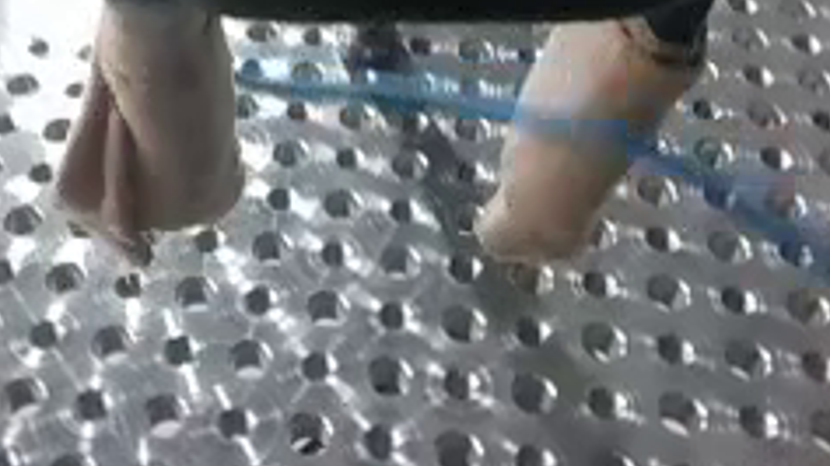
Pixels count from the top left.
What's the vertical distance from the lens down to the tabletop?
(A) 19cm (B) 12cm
A
